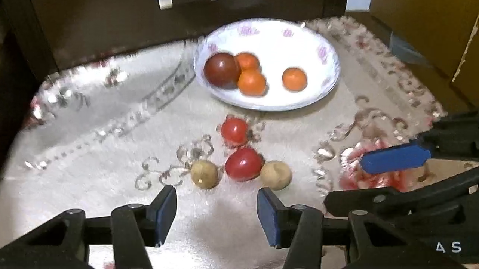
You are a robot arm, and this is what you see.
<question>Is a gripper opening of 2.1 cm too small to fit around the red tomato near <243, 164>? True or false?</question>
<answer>True.</answer>
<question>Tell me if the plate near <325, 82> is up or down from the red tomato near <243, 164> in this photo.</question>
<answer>up</answer>
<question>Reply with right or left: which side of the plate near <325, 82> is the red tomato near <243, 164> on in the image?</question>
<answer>left</answer>
